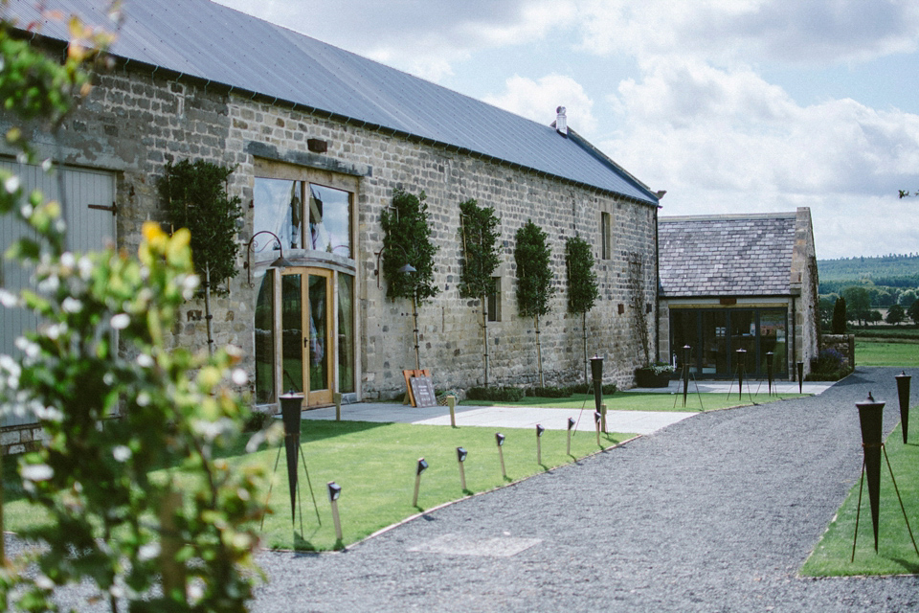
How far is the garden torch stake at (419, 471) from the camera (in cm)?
691.6
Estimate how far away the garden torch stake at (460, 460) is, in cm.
754.5
